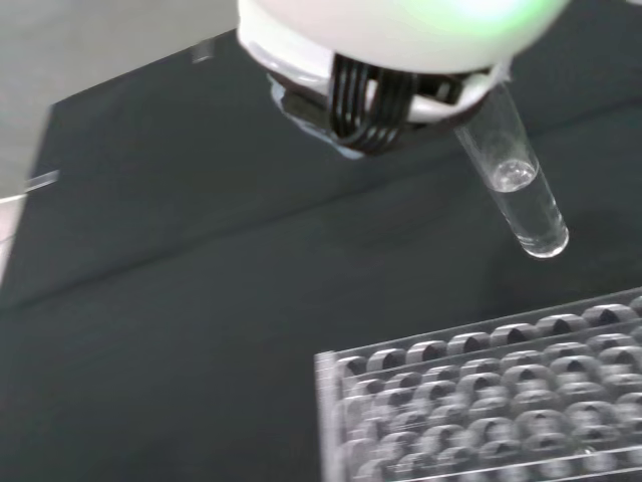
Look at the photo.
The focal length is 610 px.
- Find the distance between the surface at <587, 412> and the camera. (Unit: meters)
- Its depth is about 0.357 meters.
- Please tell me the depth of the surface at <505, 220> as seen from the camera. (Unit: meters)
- 0.457 meters or so.
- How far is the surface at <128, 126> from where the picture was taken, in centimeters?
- The surface at <128, 126> sits about 72.0 centimeters away.
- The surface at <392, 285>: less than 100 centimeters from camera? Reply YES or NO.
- YES
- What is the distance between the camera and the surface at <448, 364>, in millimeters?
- Roughly 400 millimeters from the viewpoint.
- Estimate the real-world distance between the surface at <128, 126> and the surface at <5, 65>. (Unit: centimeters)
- I'd say 55.2 centimeters.
